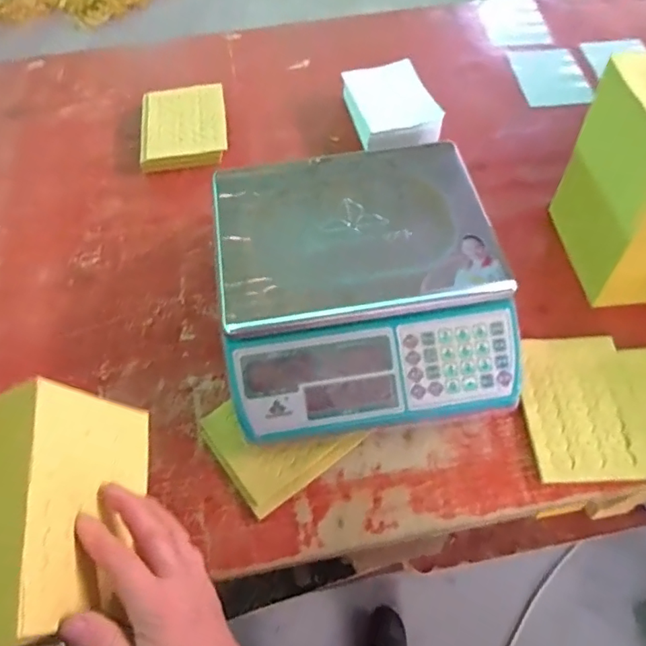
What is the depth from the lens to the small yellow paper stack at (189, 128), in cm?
77.6
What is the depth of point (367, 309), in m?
0.514
